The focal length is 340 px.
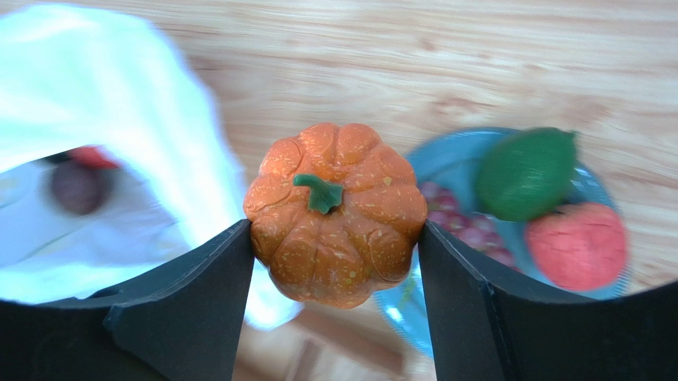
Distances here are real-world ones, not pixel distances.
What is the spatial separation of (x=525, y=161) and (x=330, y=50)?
0.759ft

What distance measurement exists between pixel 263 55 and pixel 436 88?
196mm

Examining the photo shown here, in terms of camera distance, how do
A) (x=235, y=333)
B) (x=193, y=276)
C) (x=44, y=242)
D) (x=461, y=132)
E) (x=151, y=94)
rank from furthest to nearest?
(x=44, y=242) > (x=461, y=132) > (x=151, y=94) > (x=235, y=333) > (x=193, y=276)

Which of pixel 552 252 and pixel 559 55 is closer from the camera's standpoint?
pixel 552 252

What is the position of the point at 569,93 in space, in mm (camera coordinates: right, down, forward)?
(222, -91, 318)

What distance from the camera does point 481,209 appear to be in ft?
0.979

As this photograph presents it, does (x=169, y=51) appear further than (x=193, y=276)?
Yes

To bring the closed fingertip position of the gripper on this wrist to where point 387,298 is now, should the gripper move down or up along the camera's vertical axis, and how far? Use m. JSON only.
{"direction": "down", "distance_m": 0.085}

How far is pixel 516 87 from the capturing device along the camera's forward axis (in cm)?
32.9

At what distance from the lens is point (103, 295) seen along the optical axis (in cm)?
7.2

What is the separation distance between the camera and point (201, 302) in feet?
0.299

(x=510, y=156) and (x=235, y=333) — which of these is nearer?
(x=235, y=333)

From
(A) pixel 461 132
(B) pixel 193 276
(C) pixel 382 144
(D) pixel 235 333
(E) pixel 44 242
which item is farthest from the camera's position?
(E) pixel 44 242

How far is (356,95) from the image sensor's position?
14.27 inches

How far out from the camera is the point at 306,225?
0.126 m

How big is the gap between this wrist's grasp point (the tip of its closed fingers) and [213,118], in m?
0.126

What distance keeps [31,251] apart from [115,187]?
0.106 metres

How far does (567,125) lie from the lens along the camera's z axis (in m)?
0.317

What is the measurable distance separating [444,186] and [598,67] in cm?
18.0

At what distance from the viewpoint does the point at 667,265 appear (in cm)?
29.0

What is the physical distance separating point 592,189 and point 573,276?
3.38 inches

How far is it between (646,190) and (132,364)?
1.290ft

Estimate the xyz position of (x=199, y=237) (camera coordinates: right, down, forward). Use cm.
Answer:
(-7.7, 2.8, 19.6)

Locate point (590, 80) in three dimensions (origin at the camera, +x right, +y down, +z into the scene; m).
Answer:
(0.239, -0.102, 0.316)

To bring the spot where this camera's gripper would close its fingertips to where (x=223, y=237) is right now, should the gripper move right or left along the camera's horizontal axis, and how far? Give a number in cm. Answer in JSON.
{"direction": "left", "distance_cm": 3.9}

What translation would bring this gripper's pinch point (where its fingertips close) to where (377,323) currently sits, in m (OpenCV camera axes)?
(0.043, 0.115, 0.187)

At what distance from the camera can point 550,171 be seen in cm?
25.1
